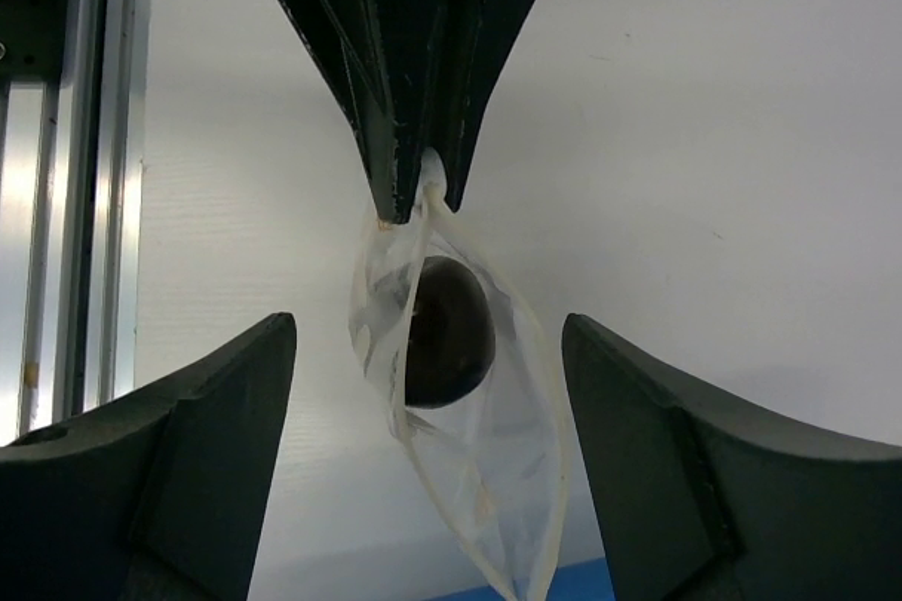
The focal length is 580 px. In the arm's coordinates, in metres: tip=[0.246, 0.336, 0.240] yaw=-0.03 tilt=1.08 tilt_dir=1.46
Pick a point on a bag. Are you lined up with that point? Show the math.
Bag: pixel (451, 349)
Where the gripper would land if lowered vertically: (417, 332)
Offset right in the image: about 0.012 m
Offset up in the image: about -0.005 m
Image right, in the arm's axes = (cos(yaw), sin(yaw)) = (cos(-0.03), sin(-0.03)) = (1.000, -0.030)
Image up, in the arm's axes = (-sin(yaw), cos(yaw)) = (0.030, 1.000)
Move = offset right * image right + offset up * image up = 0.012 * (1.000, -0.030) + (-0.005) * (0.030, 1.000) = (0.012, -0.005) m
Goal = tip + move = (0.246, 0.336) + (0.012, -0.005) = (0.258, 0.331) m
Distance to move = sqrt(0.012^2 + (-0.005)^2) = 0.013 m
Lined up (within 0.02 m)? 0.013 < 0.02, so yes
